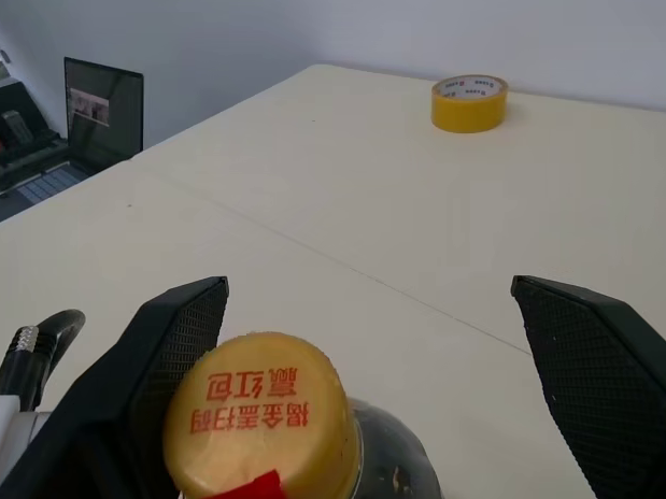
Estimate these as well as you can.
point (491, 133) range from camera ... 52.0 cm
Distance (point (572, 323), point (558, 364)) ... 1.0 cm
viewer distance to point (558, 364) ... 8.5 cm
